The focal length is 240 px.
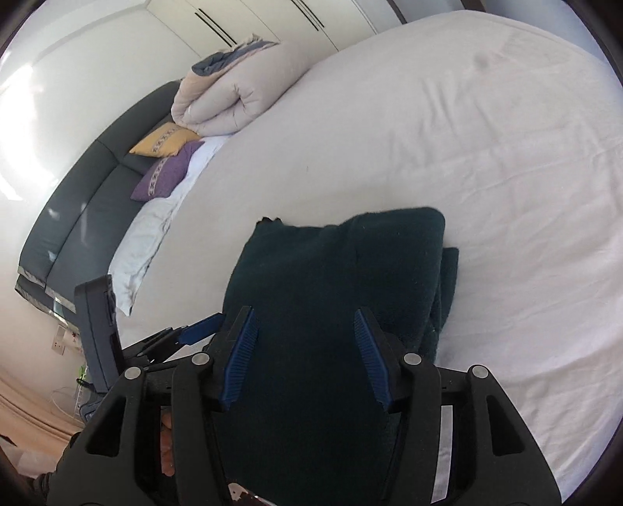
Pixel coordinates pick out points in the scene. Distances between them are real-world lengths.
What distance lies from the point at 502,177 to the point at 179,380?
0.284m

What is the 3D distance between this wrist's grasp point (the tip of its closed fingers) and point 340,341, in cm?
4.5

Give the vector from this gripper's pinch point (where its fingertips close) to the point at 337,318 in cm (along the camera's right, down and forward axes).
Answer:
(2.3, 1.2, 4.0)

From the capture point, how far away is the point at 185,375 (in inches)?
2.58

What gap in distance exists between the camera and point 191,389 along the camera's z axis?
6.0 centimetres

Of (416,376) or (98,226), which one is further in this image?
(98,226)

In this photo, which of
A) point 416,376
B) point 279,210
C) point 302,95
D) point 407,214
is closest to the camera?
point 416,376

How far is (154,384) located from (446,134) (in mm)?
360

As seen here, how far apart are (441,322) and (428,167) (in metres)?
0.182

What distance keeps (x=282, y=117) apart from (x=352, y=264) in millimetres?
681

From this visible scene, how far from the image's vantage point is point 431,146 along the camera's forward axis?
25.2 centimetres

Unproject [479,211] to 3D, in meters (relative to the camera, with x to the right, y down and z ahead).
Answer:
(0.160, -0.037, 0.176)

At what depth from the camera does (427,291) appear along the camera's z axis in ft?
0.478

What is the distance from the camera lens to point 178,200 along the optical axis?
0.937 metres

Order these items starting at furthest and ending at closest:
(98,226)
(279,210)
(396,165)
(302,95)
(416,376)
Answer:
1. (98,226)
2. (302,95)
3. (279,210)
4. (396,165)
5. (416,376)

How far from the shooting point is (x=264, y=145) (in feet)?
2.040

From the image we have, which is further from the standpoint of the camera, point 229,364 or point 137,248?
point 137,248

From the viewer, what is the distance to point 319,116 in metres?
0.514

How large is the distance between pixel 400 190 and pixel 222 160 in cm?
77.9

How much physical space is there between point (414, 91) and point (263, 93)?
74.9 centimetres

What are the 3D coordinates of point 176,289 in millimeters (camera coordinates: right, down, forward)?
(-288, 84, 484)

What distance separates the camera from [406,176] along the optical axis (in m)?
0.257

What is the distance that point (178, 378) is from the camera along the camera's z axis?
6.4 cm

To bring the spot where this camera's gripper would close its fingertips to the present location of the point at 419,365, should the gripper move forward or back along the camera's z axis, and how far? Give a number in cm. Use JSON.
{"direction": "back", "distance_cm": 5.8}

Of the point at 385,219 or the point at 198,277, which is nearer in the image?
the point at 385,219

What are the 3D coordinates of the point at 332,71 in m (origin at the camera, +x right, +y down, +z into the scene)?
(0.107, -0.698, 0.734)

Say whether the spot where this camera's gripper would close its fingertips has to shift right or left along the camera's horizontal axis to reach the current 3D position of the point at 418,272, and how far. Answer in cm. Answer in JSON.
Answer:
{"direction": "right", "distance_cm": 7.9}
